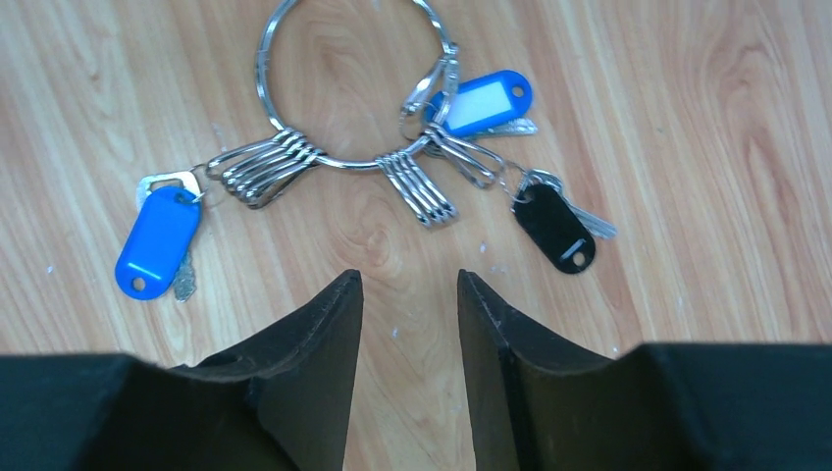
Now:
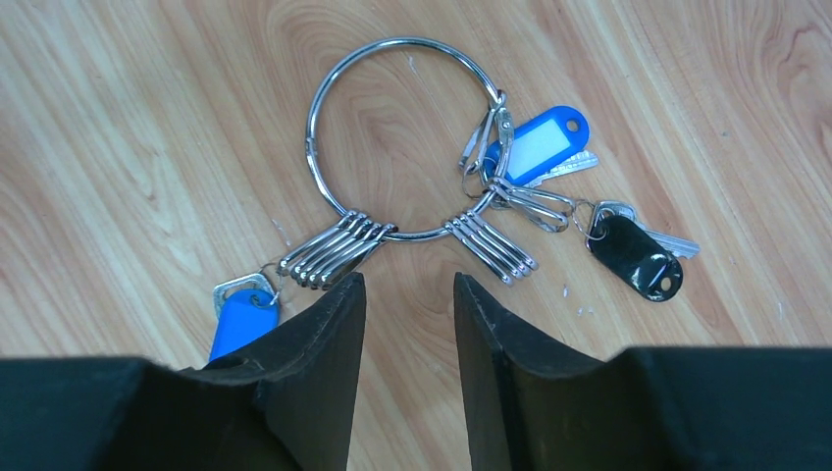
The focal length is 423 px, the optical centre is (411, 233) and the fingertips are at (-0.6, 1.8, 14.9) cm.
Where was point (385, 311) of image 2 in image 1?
[306, 232]
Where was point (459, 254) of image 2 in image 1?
[387, 192]
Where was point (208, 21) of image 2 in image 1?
out of view
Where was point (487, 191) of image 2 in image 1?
[422, 135]
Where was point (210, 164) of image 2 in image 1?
[160, 57]
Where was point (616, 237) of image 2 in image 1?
[540, 205]
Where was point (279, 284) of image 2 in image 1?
[206, 185]
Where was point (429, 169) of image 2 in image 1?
[373, 105]
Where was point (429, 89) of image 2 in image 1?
[387, 29]
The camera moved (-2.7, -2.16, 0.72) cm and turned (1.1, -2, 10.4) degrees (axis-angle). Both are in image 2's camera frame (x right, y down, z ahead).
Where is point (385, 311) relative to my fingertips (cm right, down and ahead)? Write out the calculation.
Match in image 1: (306, 232)
Lens distortion: small
With the camera's turn undone = (306, 232) rotated by (-1.1, 2, -10.4) degrees = (324, 258)
Parallax in x = 324 - 385 = -61 px
Pixels from centre = 324 - 411 = -87 px
Depth = (focal length * move right - pixels from centre * move ahead) / parallax = (423 * (-2.7) - (-87) * 0.72) / (-61) = (-1142.1 - (-62.64)) / (-61) = -1079.46 / (-61) = 17.7 cm
Right of the camera = (x - centre x) * depth / focal length = (385 - 411) * 17.7 / 423 = -1.1 cm
Down from the camera = (y - centre y) * depth / focal length = (311 - 233) * 17.7 / 423 = 3.3 cm
Offset = (right, down, depth) - fingertips = (-1.1, 3.3, 17.7) - (-0.6, 1.8, 14.9) = (-0.5, 1.5, 2.8) cm
Between the fingers? no
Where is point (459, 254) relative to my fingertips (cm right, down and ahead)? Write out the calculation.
Match in image 1: (387, 192)
Lens distortion: small
With the camera's turn undone = (387, 192) rotated by (-1.1, 2, -10.4) degrees = (395, 204)
Parallax in x = 395 - 459 = -64 px
Pixels from centre = 395 - 411 = -16 px
Depth = (focal length * move right - pixels from centre * move ahead) / parallax = (423 * (-2.7) - (-16) * 0.72) / (-64) = (-1142.1 - (-11.52)) / (-64) = -1130.58 / (-64) = 17.7 cm
Right of the camera = (x - centre x) * depth / focal length = (459 - 411) * 17.7 / 423 = 2.0 cm
Down from the camera = (y - centre y) * depth / focal length = (254 - 233) * 17.7 / 423 = 0.9 cm
Offset = (right, down, depth) - fingertips = (2.0, 0.9, 17.7) - (-0.6, 1.8, 14.9) = (2.6, -0.9, 2.8) cm
Between the fingers? no
